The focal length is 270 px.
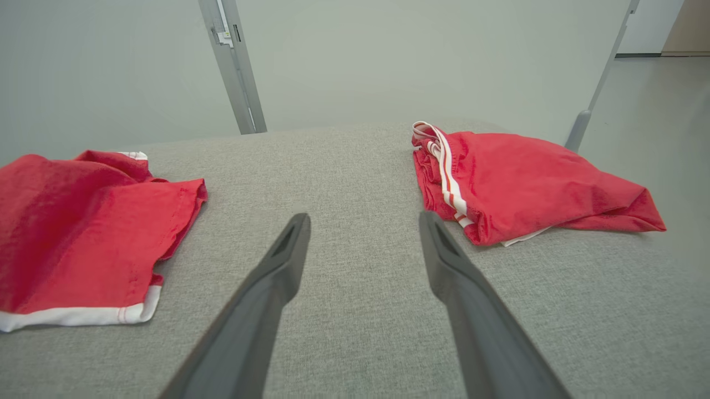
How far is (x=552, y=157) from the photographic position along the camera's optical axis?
0.287 metres

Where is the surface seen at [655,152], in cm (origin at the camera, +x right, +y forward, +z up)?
(179.7, 156.5, 27.9)

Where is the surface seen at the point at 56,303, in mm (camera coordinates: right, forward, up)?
(-216, 185, -76)

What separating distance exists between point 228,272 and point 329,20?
2.041ft

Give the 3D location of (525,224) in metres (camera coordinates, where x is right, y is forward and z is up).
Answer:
(0.139, 0.223, -0.021)

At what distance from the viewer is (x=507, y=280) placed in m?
0.199

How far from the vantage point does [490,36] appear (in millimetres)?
665

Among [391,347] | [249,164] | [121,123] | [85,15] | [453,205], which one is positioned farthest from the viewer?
[121,123]

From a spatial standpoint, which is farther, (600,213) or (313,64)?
(313,64)

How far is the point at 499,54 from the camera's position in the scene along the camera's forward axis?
0.691m

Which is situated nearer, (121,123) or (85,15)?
(85,15)

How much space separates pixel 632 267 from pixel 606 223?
0.145ft

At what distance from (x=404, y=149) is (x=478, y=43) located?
1.662 ft

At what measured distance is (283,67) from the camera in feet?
2.208

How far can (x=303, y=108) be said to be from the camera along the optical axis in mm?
736

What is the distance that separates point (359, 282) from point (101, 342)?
17.7cm

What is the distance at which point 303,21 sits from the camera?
61.8 centimetres

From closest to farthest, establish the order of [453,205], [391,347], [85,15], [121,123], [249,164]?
[391,347], [453,205], [249,164], [85,15], [121,123]

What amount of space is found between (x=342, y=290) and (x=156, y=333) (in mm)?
126

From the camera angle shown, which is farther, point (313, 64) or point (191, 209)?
point (313, 64)

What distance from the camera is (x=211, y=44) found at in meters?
0.618

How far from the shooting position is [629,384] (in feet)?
0.476

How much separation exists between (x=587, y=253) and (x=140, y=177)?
430 millimetres
